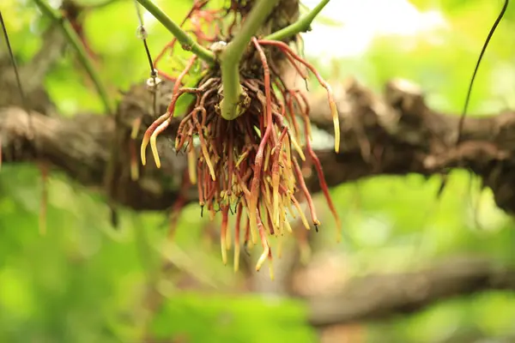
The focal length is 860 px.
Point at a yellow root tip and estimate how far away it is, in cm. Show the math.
Position in the image: (154, 150)
Edge pixels: (152, 135), (158, 167)
Size in pixels = √((158 - 152)² + (167 - 135)²) = 33 px
Physical size ≈ 1.7 cm
Depth = focal length · physical size / size in pixels = 860 · 1.7 / 33 = 44.3 cm
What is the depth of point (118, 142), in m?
0.629
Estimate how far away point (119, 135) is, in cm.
61.8
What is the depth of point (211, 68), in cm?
48.4
